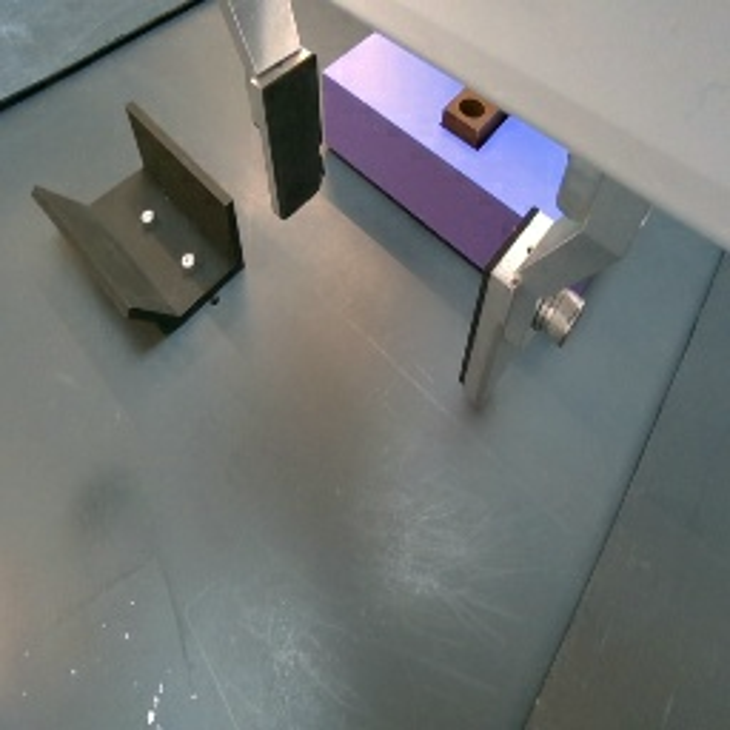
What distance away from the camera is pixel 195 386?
11.39 inches

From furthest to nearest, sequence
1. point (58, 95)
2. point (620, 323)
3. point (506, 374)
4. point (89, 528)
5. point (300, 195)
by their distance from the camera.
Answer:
point (58, 95) → point (620, 323) → point (506, 374) → point (89, 528) → point (300, 195)

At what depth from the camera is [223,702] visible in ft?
0.709

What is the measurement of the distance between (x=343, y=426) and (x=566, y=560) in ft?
0.466

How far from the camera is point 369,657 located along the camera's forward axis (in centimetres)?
22.7

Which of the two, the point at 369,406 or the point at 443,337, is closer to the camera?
the point at 369,406

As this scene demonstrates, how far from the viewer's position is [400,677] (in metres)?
0.224

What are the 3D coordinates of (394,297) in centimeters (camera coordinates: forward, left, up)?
(32.7, -2.8, 3.7)

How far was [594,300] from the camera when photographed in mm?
334

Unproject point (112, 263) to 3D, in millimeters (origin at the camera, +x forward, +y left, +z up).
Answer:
(295, 163, 51)

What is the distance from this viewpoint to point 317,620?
0.767 ft

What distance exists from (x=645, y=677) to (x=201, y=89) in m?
0.471

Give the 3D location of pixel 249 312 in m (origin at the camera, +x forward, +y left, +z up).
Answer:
(0.316, 0.076, 0.028)

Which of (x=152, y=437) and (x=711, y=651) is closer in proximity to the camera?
(x=711, y=651)

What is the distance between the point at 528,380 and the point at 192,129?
12.95 inches

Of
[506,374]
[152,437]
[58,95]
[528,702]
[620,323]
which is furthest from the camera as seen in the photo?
[58,95]

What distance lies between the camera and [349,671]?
0.736 feet

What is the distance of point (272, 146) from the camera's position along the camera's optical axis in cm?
15.9

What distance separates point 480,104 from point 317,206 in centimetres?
13.7

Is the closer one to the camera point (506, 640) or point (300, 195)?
point (300, 195)

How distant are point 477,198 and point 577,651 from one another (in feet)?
0.702

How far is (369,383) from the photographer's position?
296 mm

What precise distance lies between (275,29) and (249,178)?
23.9 cm
